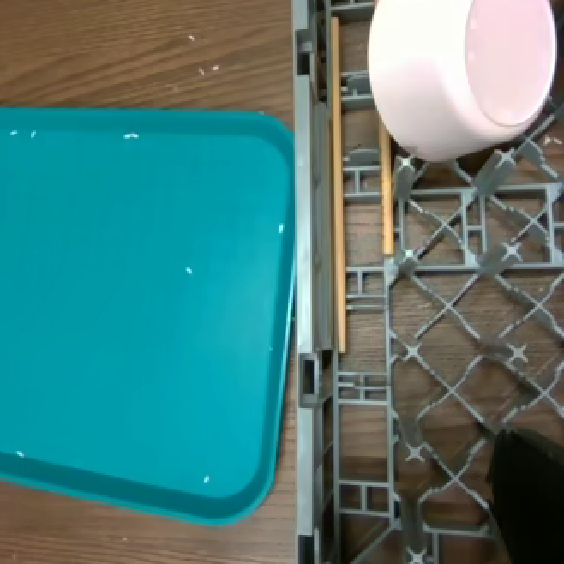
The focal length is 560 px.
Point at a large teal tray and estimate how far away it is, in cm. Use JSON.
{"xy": [66, 306], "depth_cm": 45.6}
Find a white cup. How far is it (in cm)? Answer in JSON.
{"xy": [462, 38], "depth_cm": 27.7}
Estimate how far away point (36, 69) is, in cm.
50.0
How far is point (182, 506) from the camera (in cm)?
39.6
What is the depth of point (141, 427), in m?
0.424
